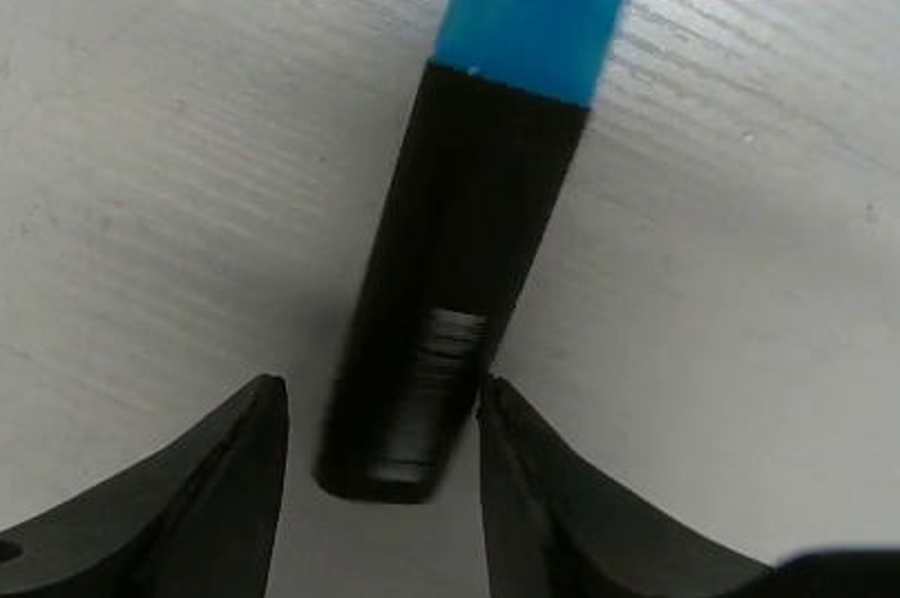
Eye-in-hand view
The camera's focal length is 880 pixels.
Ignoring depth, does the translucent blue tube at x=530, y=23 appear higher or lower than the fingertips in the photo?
higher

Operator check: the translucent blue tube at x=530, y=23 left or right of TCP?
right

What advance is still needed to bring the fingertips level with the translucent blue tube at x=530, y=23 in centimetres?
2.5cm

